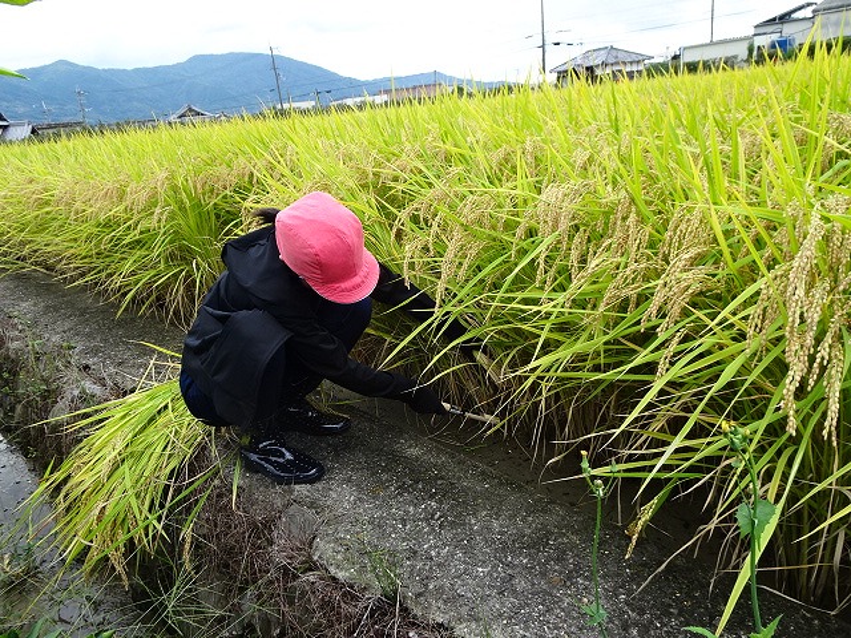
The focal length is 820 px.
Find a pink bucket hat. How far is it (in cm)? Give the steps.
Pixel: (326, 247)
Edges: (291, 204), (364, 297)
Span in pixels = √((364 - 291)² + (297 - 204)²) = 118 px
Real span ≈ 24.7 cm
Depth = focal length × real span / span in pixels = 820 × 24.7 / 118 = 171.6 cm
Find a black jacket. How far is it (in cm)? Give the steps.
Pixel: (278, 323)
Edges: (190, 328), (459, 328)
Span in pixels = 459 - 190 = 269 px
Real span ≈ 58.6 cm
Depth = focal length × real span / span in pixels = 820 × 58.6 / 269 = 178.6 cm
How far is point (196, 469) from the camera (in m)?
2.038
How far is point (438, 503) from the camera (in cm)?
177.8
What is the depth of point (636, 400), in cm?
168.4
